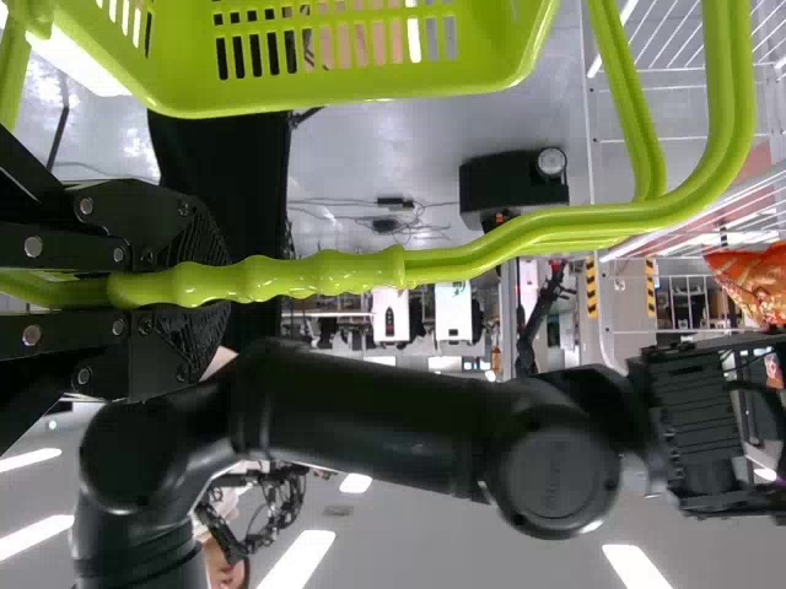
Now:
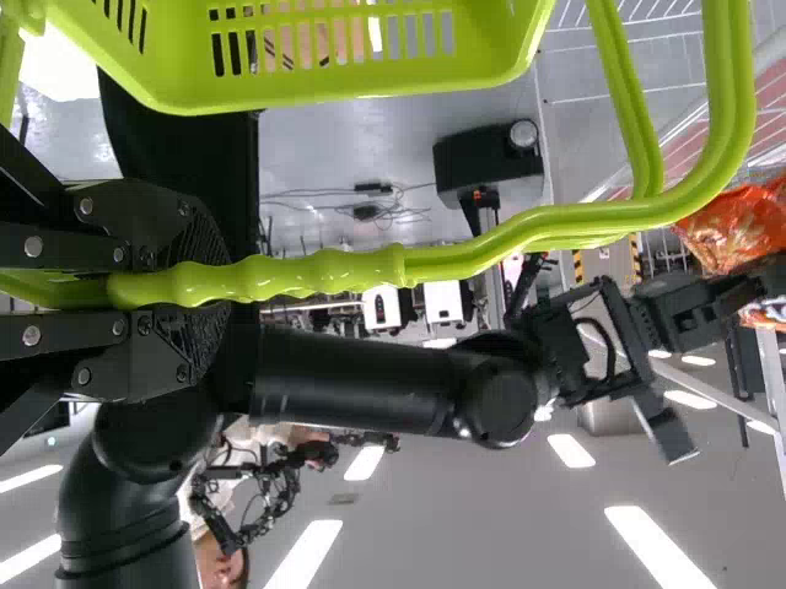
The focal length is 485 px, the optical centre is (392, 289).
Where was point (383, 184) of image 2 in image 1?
[405, 199]
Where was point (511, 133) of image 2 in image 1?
[539, 159]
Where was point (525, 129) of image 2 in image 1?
[553, 157]
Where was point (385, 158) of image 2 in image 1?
[409, 175]
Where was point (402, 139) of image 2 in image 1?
[429, 157]
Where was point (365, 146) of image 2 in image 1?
[391, 161]
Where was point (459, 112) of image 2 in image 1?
[489, 135]
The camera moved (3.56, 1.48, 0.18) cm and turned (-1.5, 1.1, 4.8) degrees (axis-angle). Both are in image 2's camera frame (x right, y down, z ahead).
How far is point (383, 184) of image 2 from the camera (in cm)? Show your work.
Match in image 1: (405, 199)
Lens distortion: small
With the camera's turn undone = (405, 199) rotated by (1.5, -1.1, -4.8) degrees = (388, 185)
Parallax in x = 388 − 383 = 5 px, too small to triangulate
Depth ≈ 337.5 cm
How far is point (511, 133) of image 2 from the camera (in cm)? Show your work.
Match in image 1: (539, 159)
Lens distortion: small
With the camera's turn undone = (539, 159) rotated by (1.5, -1.1, -4.8) degrees = (518, 135)
Parallax in x = 518 − 511 = 7 px, too small to triangulate
Depth ≈ 246.6 cm
